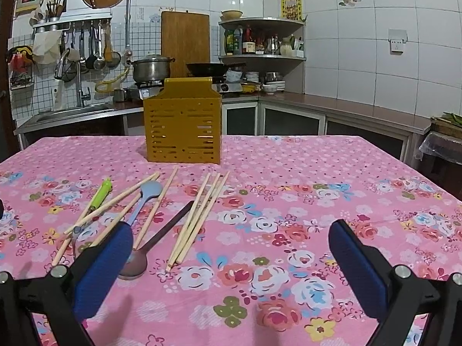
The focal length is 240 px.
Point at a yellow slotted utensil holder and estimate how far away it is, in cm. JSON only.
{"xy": [183, 127], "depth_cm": 44.8}
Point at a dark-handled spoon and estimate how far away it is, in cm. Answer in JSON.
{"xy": [135, 265], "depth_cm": 19.6}
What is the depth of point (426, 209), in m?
0.275
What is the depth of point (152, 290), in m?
0.180
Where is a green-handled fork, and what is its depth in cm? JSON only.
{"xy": [99, 195], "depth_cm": 31.1}
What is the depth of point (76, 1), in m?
1.166
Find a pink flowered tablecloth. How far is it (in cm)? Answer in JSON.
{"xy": [306, 207], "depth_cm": 31.4}
